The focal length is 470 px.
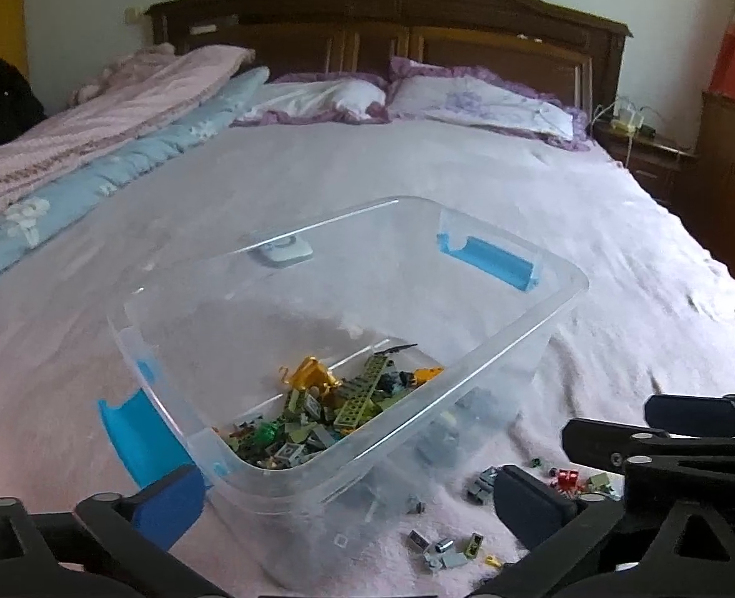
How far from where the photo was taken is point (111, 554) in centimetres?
6.3

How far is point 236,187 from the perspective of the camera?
88.6 cm

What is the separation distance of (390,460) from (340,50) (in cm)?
188.6

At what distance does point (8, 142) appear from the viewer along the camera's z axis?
67.86 inches

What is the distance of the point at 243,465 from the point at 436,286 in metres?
0.296

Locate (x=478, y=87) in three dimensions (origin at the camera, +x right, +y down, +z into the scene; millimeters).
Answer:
(422, -819, 1632)

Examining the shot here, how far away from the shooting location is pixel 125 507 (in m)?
0.085

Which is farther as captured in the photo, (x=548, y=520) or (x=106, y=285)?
(x=106, y=285)

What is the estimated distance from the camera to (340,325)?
480 millimetres

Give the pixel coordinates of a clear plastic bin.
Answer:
[522, 330]

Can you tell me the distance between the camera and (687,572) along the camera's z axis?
0.177ft

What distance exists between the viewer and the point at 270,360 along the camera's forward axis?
42.9 cm

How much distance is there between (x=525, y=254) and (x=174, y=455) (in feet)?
0.924

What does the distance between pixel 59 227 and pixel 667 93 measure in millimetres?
2313

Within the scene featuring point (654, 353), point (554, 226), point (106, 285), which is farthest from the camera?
point (554, 226)

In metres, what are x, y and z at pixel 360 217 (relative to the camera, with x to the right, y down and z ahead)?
(-0.005, -0.067, 0.378)

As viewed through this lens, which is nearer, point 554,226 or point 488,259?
point 488,259

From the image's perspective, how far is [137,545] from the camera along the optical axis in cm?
6.7
